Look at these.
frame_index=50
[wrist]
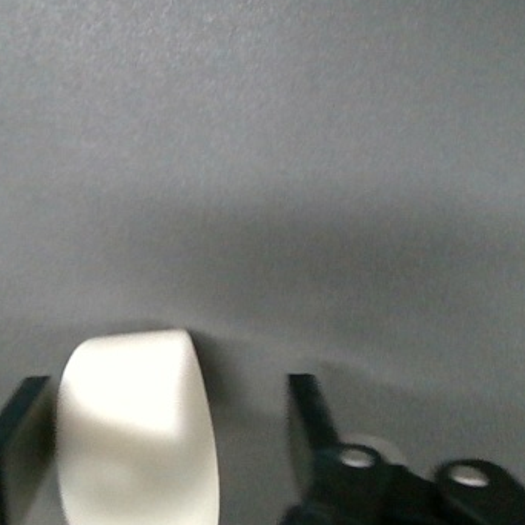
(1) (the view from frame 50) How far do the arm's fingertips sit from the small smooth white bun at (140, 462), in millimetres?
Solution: roughly 22 millimetres
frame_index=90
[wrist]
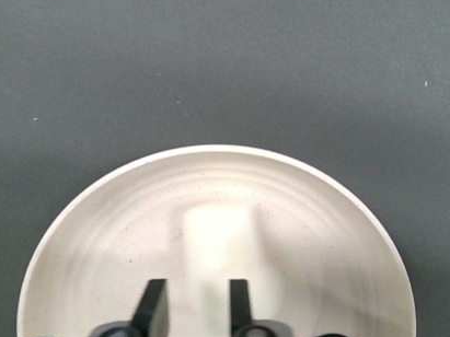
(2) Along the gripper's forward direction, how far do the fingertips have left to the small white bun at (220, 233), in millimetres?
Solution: roughly 59 millimetres
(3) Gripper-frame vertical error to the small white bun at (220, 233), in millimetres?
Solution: up: 20 millimetres
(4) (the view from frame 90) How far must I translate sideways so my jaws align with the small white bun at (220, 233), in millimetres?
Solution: right: 8 millimetres
